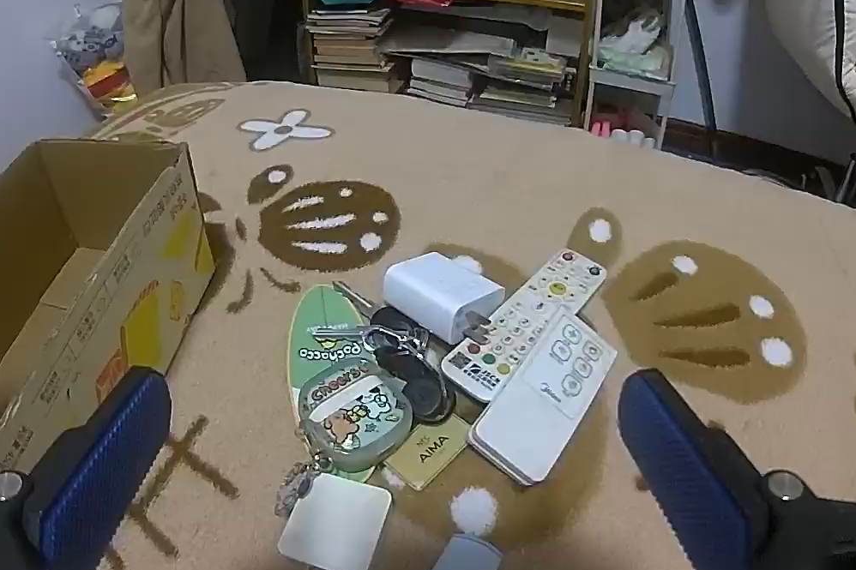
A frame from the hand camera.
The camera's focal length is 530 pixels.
Would the remote control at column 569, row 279 appear on the left or right if this photo were shown mirrored?
Left.

Which side of centre would the remote control appear on in a copy of this photo wrongly mirrored left-to-right twice, right or left?
Right.

